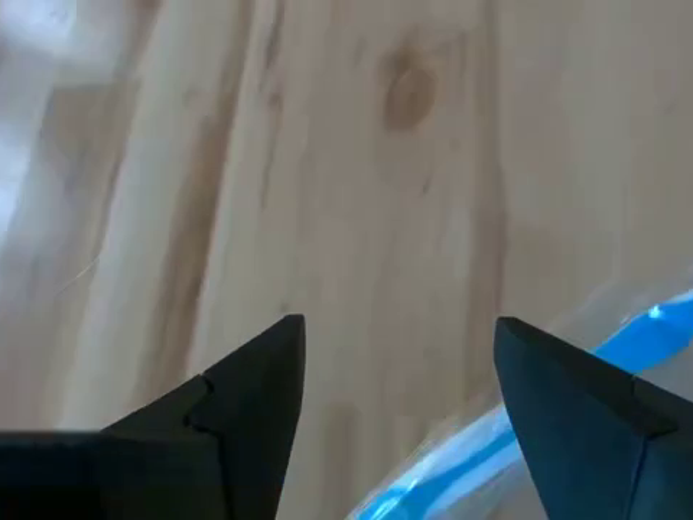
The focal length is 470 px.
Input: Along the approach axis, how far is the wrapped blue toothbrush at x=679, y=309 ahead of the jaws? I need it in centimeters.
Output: approximately 0.9 cm
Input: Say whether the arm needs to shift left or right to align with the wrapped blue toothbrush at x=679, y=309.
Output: right
